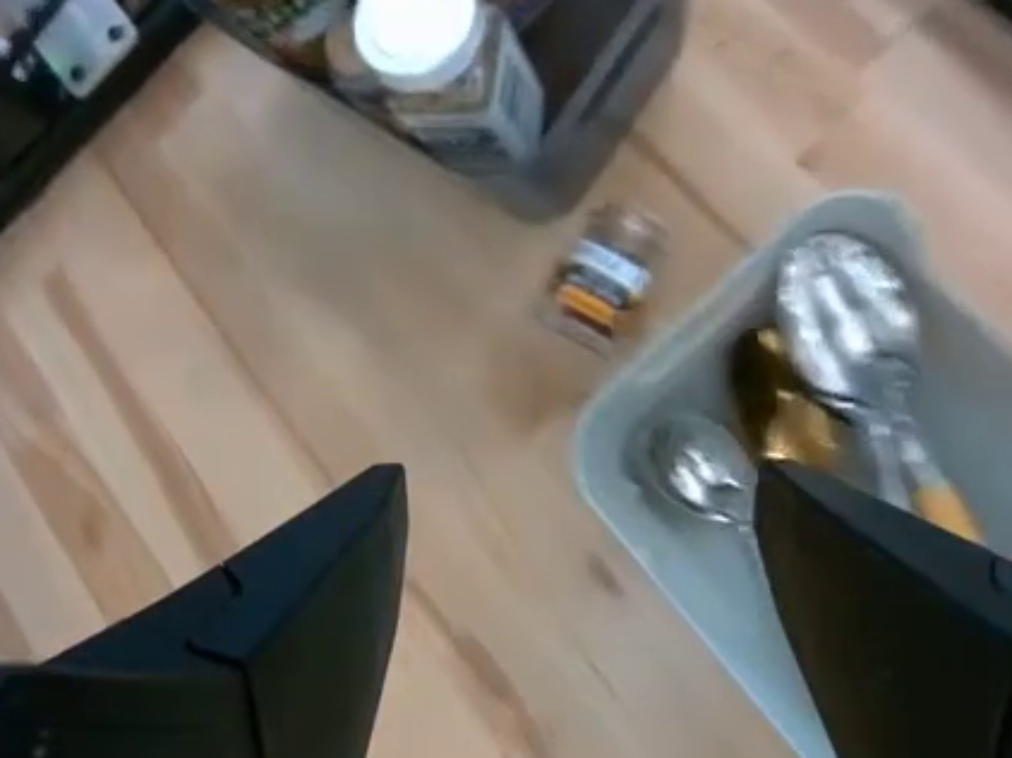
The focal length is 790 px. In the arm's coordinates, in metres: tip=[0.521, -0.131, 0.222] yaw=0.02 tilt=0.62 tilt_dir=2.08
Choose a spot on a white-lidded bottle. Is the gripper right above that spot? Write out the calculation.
White-lidded bottle: at (420, 32)
Spot straight below the gripper: (726, 513)
Offset right in the image ≈ -0.086 m
Offset up in the image ≈ 0.161 m
Image right, in the arm's axes = (cos(yaw), sin(yaw)) = (cos(0.02), sin(0.02)) = (1.000, 0.020)
Image up, in the arm's axes = (-sin(yaw), cos(yaw)) = (-0.020, 1.000)
Move = offset right × image right + offset up × image up = -0.086 × (1.000, 0.020) + 0.161 × (-0.020, 1.000) = (-0.089, 0.159) m
Target = tip + move = (0.521, -0.131) + (-0.089, 0.159) = (0.432, 0.028) m
Distance to move = √((-0.089)² + 0.159²) = 0.182 m
Lined up (within 0.02 m)? 0.182 ≥ 0.02, so no
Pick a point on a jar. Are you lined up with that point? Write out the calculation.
Jar: at (605, 269)
Spot straight below the gripper: (726, 513)
Offset right in the image ≈ -0.040 m
Offset up in the image ≈ 0.095 m
Image right, in the arm's axes = (cos(yaw), sin(yaw)) = (cos(0.02), sin(0.02)) = (1.000, 0.020)
Image up, in the arm's axes = (-sin(yaw), cos(yaw)) = (-0.020, 1.000)
Move = offset right × image right + offset up × image up = -0.040 × (1.000, 0.020) + 0.095 × (-0.020, 1.000) = (-0.042, 0.094) m
Target = tip + move = (0.521, -0.131) + (-0.042, 0.094) = (0.479, -0.037) m
Distance to move = √((-0.042)² + 0.094²) = 0.103 m
Lined up (within 0.02 m)? 0.103 ≥ 0.02, so no
